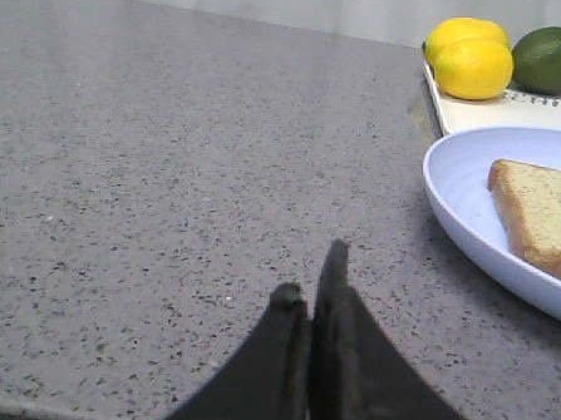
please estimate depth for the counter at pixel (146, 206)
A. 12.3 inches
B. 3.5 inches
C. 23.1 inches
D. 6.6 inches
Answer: A
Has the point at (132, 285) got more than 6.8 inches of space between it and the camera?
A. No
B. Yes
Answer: B
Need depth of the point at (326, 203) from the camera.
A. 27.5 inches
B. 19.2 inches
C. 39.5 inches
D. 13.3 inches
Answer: D
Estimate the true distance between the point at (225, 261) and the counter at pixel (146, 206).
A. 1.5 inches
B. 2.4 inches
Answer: B
